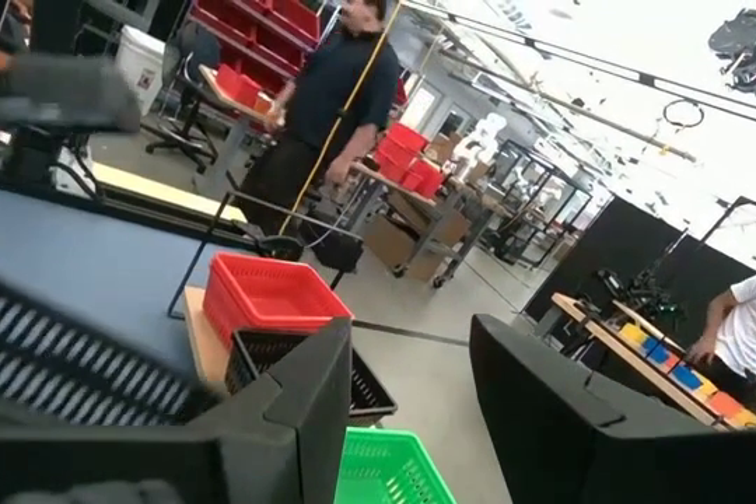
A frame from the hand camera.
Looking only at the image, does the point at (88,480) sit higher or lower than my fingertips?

lower

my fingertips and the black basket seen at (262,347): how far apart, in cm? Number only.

35.4

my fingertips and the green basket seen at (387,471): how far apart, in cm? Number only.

36.8

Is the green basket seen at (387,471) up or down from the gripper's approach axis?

down

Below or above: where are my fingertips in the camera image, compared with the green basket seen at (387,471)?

above

